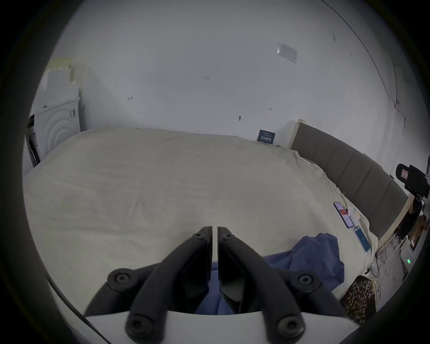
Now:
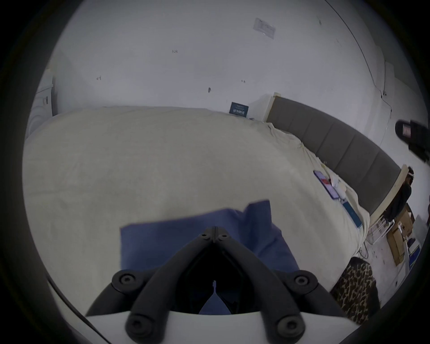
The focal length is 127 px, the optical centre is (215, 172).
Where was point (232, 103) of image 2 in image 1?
[260, 131]
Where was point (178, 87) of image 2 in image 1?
[210, 115]
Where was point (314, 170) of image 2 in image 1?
[334, 202]
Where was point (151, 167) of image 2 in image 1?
[215, 212]
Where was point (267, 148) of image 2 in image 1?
[296, 183]
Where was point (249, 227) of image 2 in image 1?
[289, 256]
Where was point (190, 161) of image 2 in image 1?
[243, 204]
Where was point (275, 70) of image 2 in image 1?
[299, 96]
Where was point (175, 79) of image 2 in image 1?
[207, 107]
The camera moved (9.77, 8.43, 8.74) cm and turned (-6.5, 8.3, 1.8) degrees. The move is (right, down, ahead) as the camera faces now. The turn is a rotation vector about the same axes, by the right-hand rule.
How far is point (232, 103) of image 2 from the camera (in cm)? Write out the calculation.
Same point in image 1: (260, 131)
Lens distortion: too large to triangulate
Depth ≈ 101.6 cm
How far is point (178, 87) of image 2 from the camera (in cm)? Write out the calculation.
Same point in image 1: (210, 115)
Lens distortion: too large to triangulate
Depth ≈ 82.7 cm
